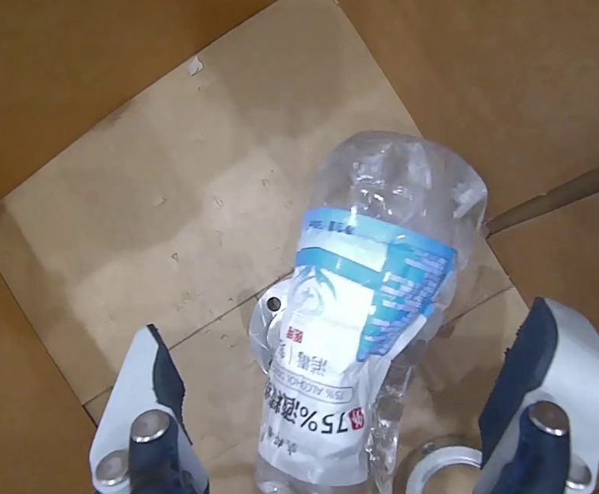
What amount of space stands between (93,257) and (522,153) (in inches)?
8.06

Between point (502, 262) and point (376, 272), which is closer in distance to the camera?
point (376, 272)

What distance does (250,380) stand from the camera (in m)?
0.191

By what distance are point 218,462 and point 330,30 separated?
0.228m

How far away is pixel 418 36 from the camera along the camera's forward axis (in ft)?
0.439

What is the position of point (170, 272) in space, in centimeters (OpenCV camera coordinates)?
(-6.5, 1.6, 20.3)

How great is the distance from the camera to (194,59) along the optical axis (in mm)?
208

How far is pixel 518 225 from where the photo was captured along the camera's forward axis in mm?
135

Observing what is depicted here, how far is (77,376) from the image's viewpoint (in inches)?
8.17

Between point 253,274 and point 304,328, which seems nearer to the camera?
point 304,328

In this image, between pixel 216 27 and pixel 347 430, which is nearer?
pixel 347 430

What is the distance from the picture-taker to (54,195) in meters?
0.216

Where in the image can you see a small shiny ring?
(441, 483)

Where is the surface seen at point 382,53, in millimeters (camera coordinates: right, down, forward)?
(38, -88, 178)

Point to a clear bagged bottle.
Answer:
(367, 312)

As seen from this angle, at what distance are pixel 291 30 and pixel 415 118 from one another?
7.8cm

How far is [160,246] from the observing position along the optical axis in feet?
0.673

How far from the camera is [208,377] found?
0.640 feet

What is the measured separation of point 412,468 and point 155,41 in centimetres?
23.7
